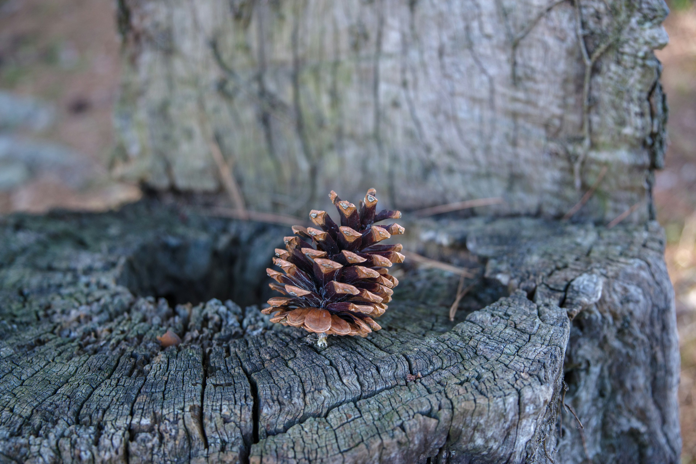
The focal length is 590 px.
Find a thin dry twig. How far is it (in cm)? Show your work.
Position in the image: (222, 163)
Edges: (198, 101), (243, 218)
Apparent size = √((243 − 198)² + (218 − 101)²) = 125 px
True size ≈ 7.5 cm
Distance = focal length × true size / apparent size = 590 × 7.5 / 125 = 35.4 cm
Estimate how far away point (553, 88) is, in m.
0.273
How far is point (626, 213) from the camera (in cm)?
28.0
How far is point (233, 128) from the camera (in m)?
0.347
